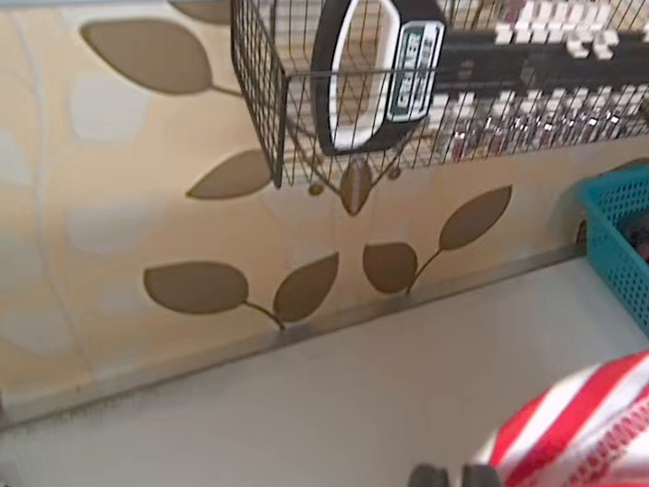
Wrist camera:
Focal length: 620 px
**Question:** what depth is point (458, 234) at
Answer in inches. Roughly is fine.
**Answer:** 30

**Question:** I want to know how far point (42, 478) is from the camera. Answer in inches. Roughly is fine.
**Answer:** 26

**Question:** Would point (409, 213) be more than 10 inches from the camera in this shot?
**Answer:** yes

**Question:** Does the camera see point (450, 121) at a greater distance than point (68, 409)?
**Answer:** no

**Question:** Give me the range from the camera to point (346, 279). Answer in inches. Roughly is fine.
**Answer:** 30

